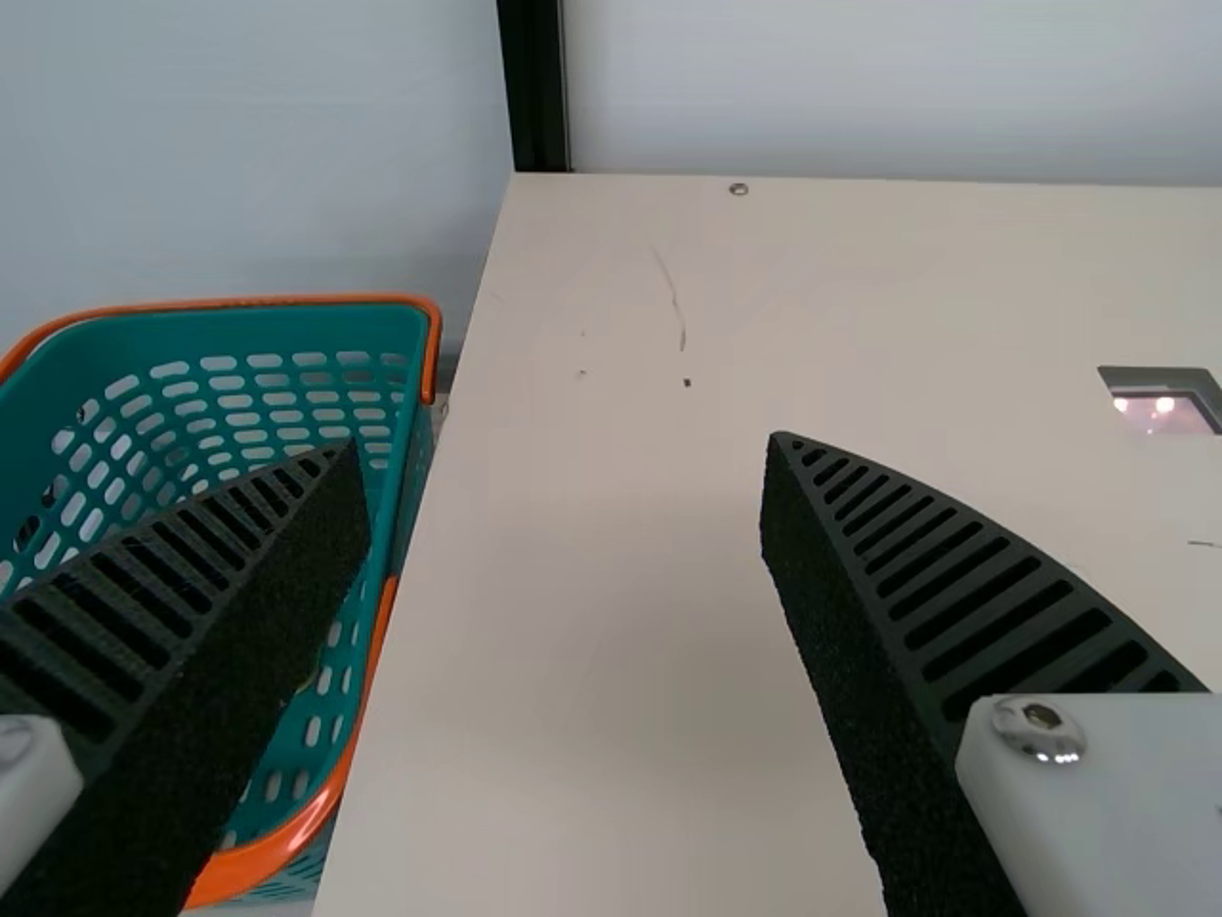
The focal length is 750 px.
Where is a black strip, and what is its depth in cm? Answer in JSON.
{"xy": [531, 119], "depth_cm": 53.7}
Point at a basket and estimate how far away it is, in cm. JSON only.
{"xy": [142, 405], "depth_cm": 55.7}
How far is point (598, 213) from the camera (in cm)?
52.4
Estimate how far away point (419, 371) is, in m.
0.46
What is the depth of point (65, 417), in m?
0.50
